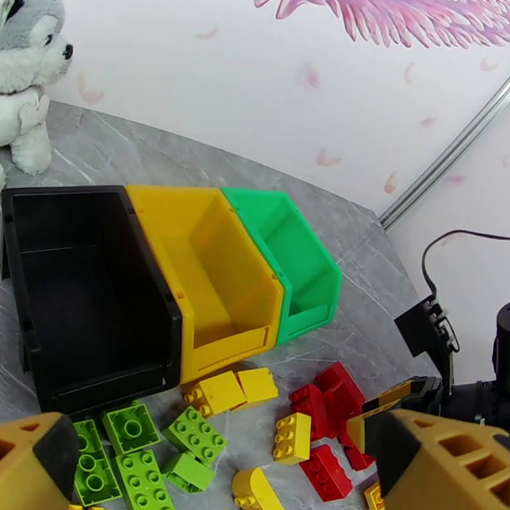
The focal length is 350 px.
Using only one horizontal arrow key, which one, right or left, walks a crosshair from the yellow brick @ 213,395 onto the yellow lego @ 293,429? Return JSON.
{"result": "right"}
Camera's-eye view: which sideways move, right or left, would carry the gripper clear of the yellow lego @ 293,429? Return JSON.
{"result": "left"}
